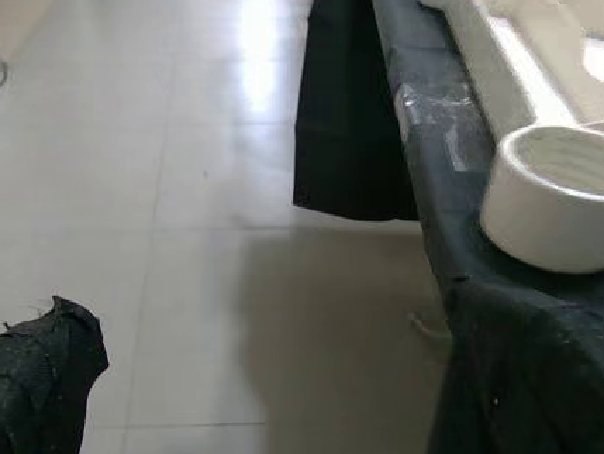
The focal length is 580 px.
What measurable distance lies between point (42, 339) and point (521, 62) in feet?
1.413

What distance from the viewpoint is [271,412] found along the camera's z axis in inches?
37.56

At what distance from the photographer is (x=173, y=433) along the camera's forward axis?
91.1 cm

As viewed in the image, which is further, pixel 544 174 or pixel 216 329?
pixel 216 329

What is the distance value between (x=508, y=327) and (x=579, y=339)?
0.47 inches

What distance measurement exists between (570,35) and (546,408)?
0.419m

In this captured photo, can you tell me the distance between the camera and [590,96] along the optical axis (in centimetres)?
38.3

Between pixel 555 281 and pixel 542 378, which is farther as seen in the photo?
pixel 555 281

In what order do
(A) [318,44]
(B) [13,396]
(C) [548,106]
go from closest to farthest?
(B) [13,396]
(C) [548,106]
(A) [318,44]

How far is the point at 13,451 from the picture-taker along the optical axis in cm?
6.4

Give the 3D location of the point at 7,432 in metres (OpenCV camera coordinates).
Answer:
(-0.035, 0.024, 0.063)

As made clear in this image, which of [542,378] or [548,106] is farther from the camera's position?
[548,106]

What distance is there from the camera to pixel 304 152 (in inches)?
39.30

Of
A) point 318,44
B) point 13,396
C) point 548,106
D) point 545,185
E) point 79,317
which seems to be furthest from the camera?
point 318,44

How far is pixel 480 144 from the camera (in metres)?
0.392

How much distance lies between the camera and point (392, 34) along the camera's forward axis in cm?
54.1

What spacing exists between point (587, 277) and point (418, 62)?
257 millimetres

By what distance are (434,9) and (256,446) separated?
687 mm

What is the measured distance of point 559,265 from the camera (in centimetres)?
29.1

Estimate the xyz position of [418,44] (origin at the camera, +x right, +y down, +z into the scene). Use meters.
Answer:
(0.102, -0.160, 0.518)

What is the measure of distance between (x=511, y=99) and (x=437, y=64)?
115 mm

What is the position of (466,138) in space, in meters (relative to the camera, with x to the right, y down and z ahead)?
(0.110, -0.059, 0.397)

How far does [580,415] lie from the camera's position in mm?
71
